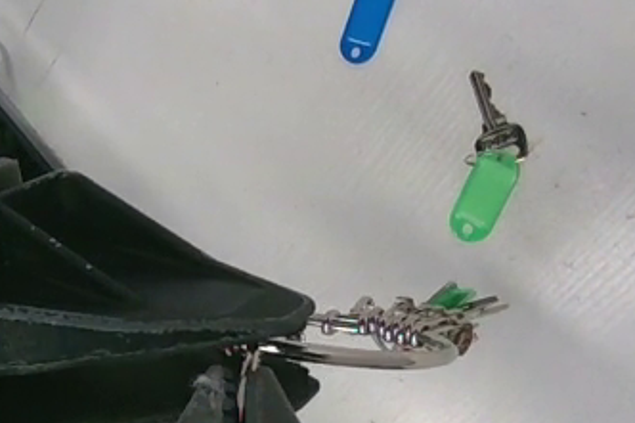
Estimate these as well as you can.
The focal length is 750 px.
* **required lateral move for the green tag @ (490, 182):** right
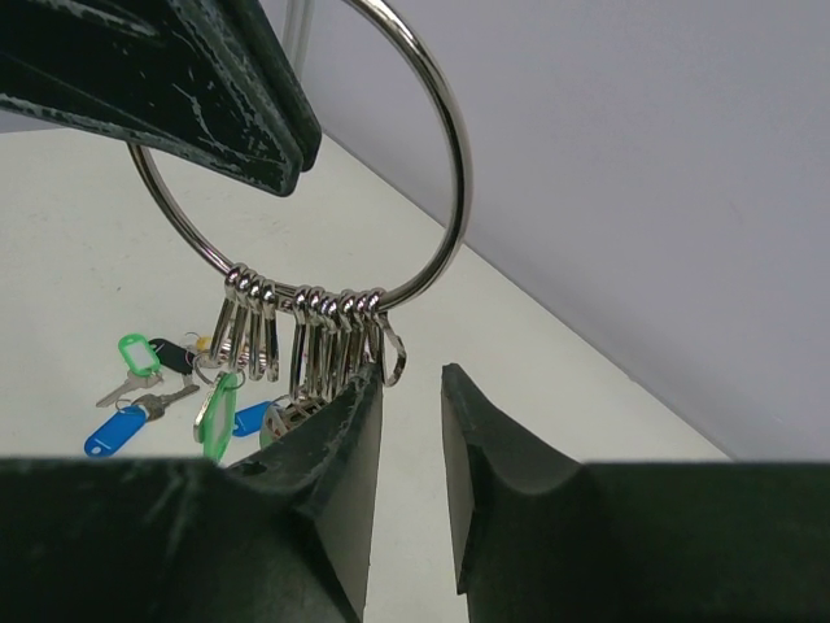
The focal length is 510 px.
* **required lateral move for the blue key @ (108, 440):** left
